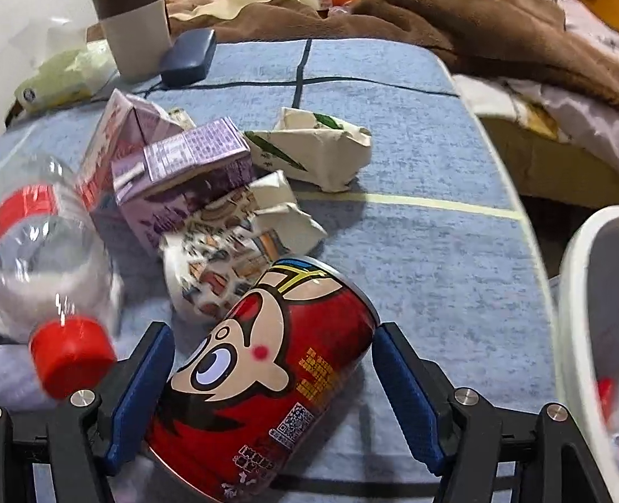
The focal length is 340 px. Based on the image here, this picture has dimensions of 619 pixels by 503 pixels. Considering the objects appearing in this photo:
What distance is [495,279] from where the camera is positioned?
0.162 metres

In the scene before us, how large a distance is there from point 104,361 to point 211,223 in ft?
0.280

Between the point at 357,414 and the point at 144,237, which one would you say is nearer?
the point at 357,414

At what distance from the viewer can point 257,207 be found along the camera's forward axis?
16.1 centimetres

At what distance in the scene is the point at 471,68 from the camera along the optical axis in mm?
533

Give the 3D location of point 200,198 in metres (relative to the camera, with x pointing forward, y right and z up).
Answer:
(0.157, -0.052, 0.026)

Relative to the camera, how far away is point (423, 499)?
0.103 meters

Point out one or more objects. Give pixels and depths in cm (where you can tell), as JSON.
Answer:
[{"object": "red can", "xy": [272, 379], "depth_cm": 9.1}, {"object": "bin", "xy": [578, 318]}]

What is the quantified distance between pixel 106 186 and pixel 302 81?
0.211 meters

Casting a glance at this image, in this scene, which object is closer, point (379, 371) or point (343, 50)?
point (379, 371)

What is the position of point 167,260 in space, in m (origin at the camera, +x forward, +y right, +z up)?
(0.139, -0.061, -0.004)

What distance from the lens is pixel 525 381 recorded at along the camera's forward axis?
0.128 meters

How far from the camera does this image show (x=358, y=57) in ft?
1.083

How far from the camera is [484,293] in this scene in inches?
6.21

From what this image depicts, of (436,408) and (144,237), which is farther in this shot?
(144,237)

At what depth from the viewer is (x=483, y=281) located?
6.37 inches

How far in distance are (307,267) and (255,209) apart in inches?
2.24

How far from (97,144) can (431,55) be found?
371 millimetres
